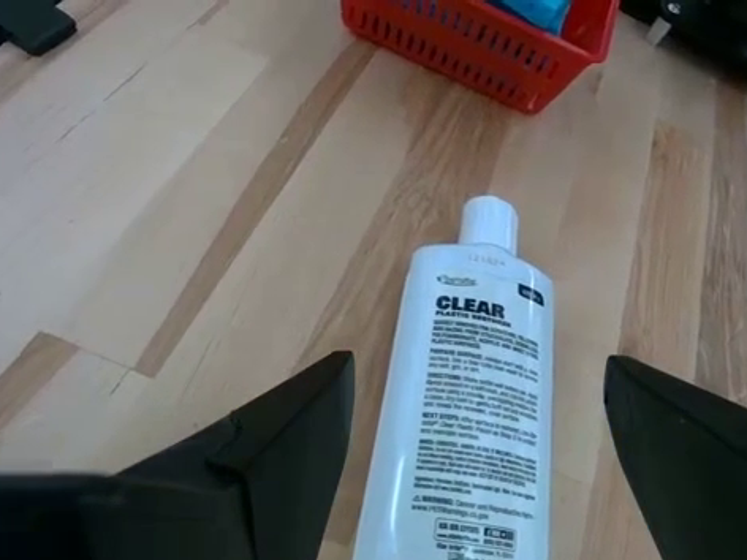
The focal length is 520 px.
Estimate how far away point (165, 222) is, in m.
0.22
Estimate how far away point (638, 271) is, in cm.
27.8
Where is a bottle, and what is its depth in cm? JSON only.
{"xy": [455, 507], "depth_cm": 16.9}
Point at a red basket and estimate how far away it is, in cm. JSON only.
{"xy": [458, 37], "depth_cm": 27.4}
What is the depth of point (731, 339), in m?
0.27
